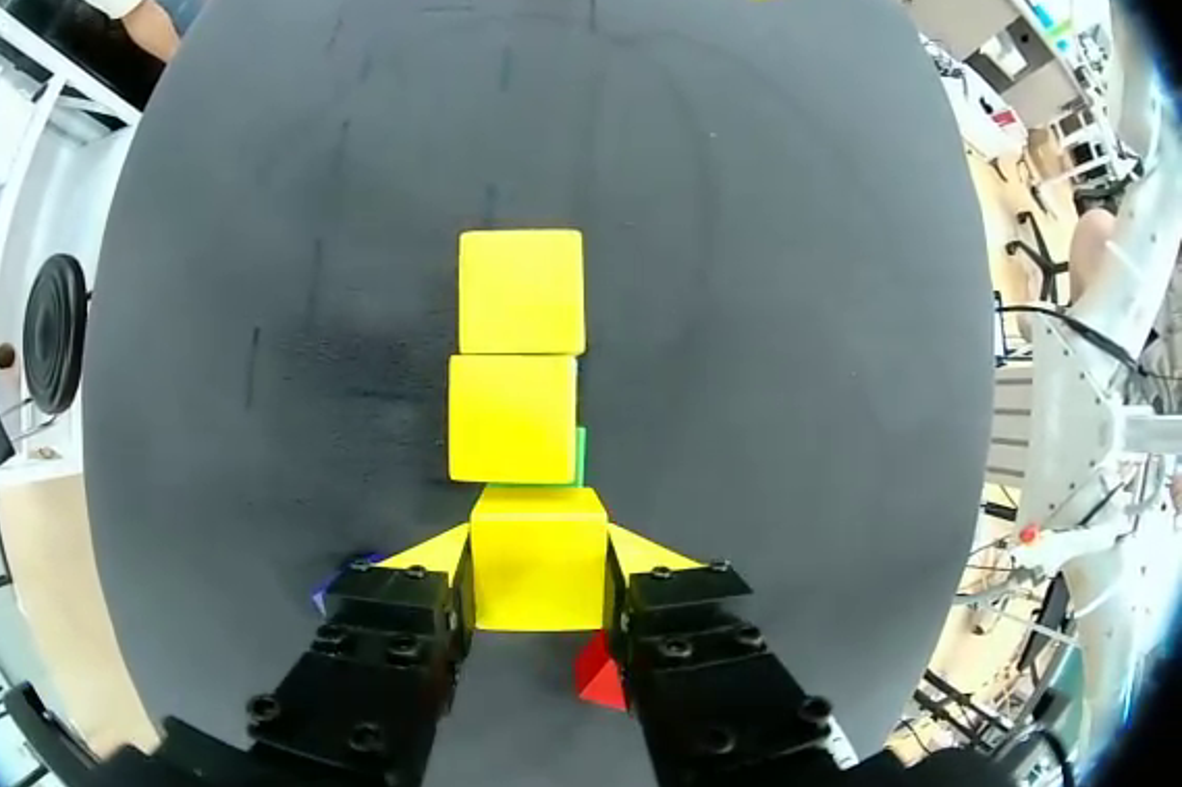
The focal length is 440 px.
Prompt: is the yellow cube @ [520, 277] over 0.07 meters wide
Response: No

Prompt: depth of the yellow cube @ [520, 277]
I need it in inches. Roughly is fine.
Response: 4

